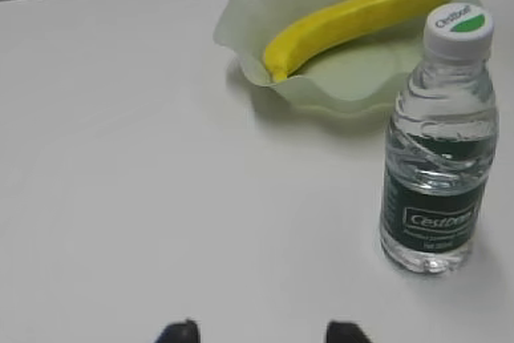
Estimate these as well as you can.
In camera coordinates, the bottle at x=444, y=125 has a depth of 32.8 cm.
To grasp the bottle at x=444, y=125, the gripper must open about 5.4 cm.
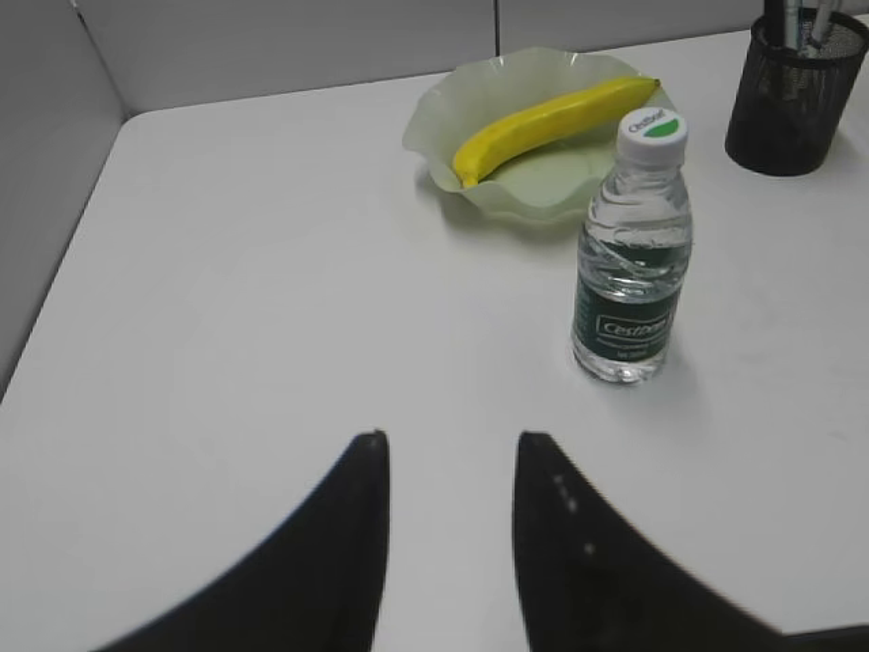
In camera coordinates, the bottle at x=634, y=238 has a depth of 33.0 cm.
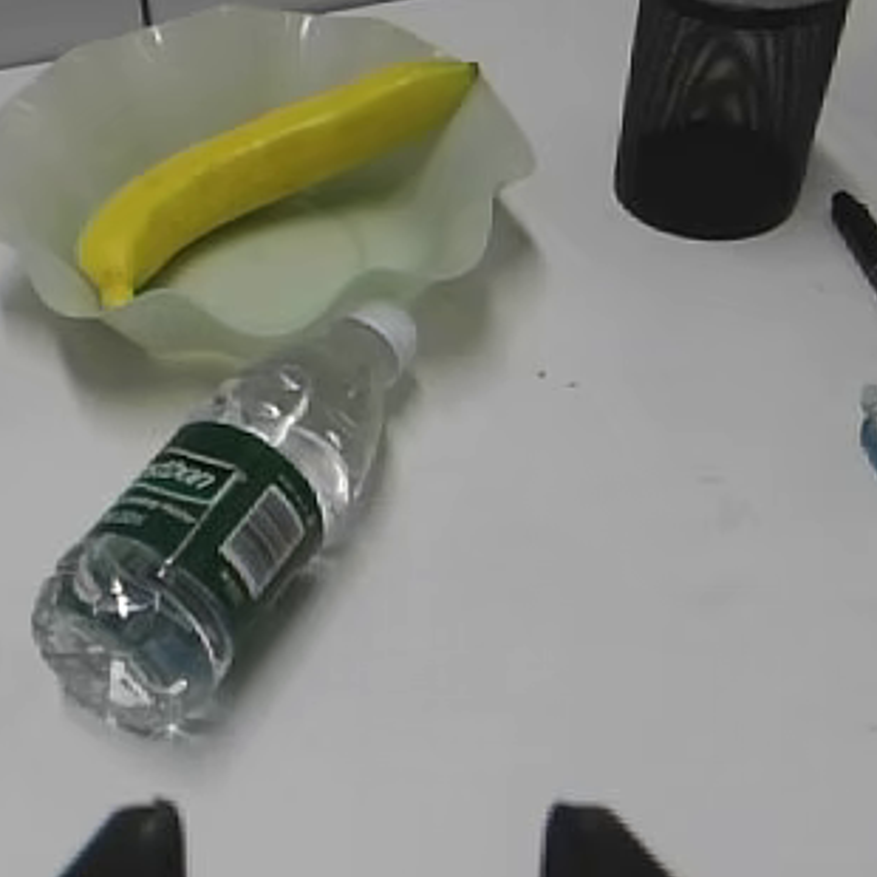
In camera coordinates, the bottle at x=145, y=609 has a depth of 37.9 cm.
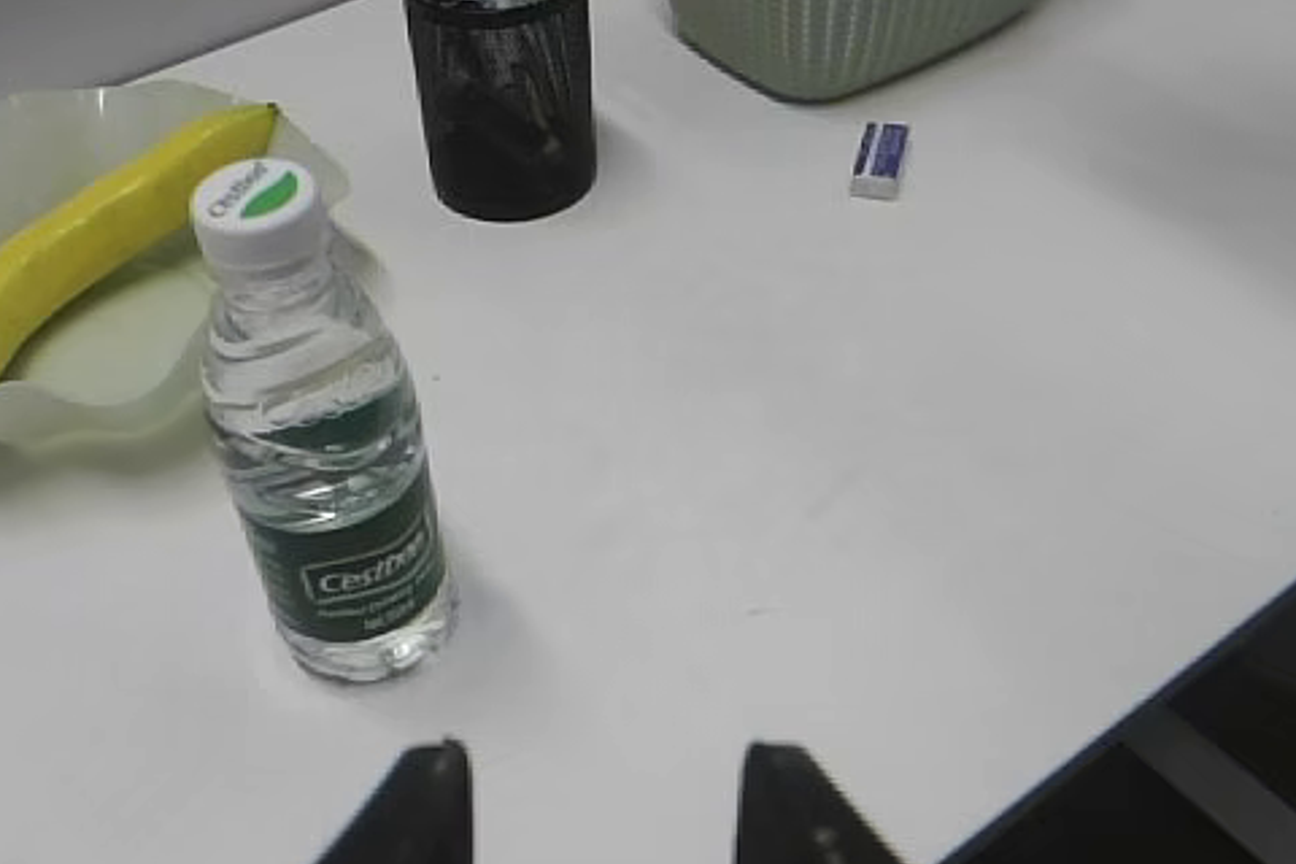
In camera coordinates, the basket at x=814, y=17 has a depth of 58.8 cm.
